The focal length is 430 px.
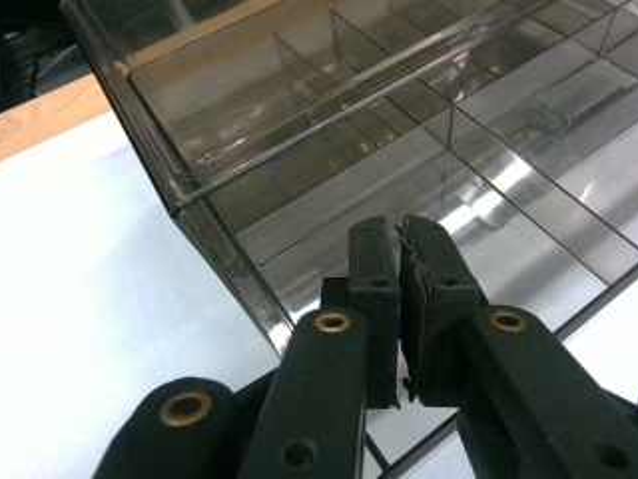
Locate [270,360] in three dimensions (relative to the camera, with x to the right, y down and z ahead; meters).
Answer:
(-0.020, 0.051, 0.184)

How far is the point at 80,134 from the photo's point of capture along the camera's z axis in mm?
292

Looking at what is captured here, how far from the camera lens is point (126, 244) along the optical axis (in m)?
0.234

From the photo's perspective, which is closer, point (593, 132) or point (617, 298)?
point (617, 298)

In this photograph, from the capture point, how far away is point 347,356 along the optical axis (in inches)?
2.58

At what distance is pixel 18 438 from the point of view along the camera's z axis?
186mm

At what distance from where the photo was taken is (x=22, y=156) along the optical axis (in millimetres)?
291

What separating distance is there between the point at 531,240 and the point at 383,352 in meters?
0.142

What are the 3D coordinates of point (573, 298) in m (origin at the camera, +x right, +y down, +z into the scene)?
(0.107, 0.025, 0.173)

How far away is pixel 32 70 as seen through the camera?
4.657 feet

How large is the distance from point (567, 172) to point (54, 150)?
304mm

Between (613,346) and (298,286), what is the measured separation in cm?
13.1

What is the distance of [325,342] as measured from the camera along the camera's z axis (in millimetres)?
69

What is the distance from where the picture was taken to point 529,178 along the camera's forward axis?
0.209 meters

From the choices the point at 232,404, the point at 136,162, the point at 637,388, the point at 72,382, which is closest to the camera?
the point at 232,404

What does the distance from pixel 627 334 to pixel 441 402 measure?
126 millimetres

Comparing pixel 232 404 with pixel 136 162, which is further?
pixel 136 162

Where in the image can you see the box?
(487, 128)
